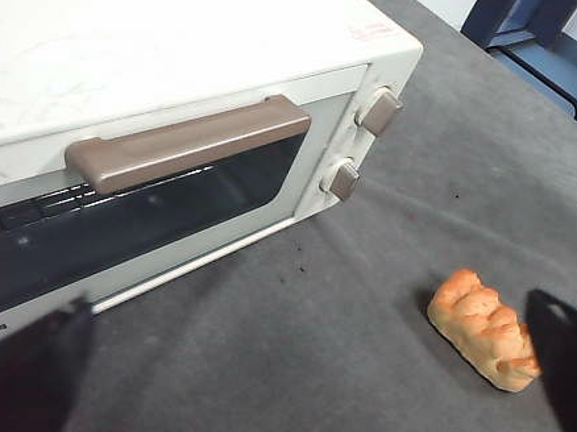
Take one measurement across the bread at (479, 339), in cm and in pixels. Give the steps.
Real span: about 5.8 cm
Opposite edges: (462, 357), (511, 308)
Apparent span = sqrt((511 - 462)^2 + (357 - 308)^2) = 69 px
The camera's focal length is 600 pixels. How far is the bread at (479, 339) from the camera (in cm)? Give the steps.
Distance from the camera = focal length * real span / apparent span = 600 * 5.8 / 69 = 50.4 cm
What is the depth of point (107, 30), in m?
0.316
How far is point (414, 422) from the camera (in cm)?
45.0
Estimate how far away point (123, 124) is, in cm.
28.2
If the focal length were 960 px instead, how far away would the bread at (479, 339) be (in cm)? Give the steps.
Distance from the camera = focal length * real span / apparent span = 960 * 5.8 / 69 = 80.7 cm
